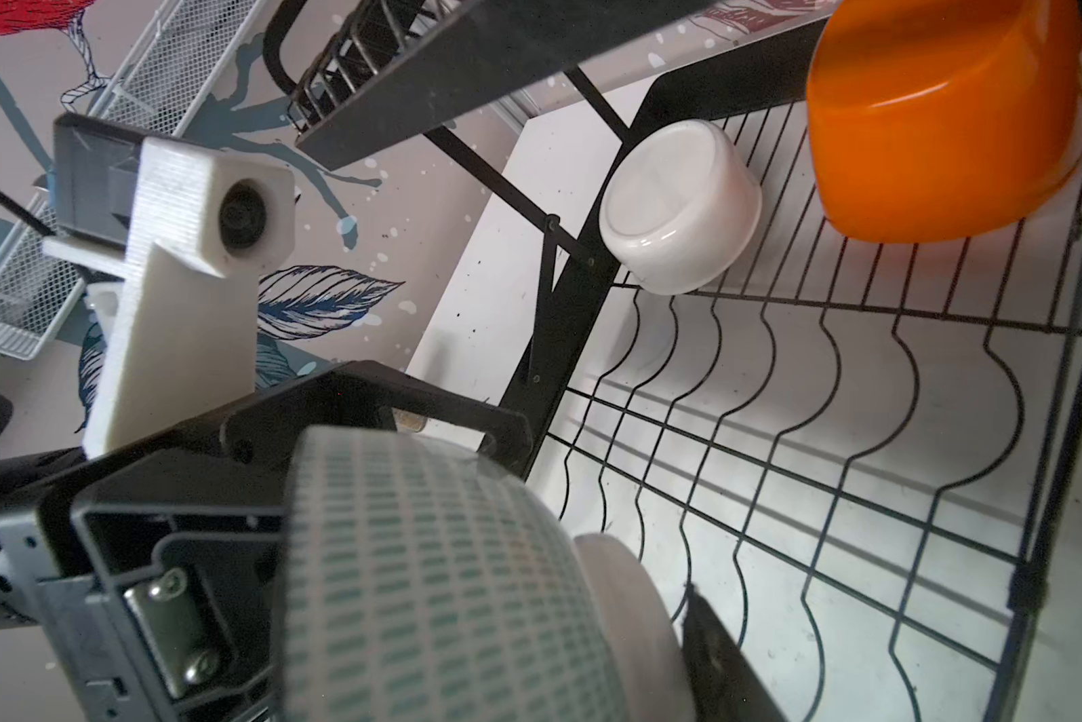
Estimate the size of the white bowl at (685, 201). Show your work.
Physical size ≈ 10.7 cm
Opposite edges: (632, 152), (730, 264)
Size in the image = √((730 − 632)² + (264 − 152)²) = 149 px
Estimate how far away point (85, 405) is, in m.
0.497
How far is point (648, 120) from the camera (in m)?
0.372
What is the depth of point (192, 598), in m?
0.107
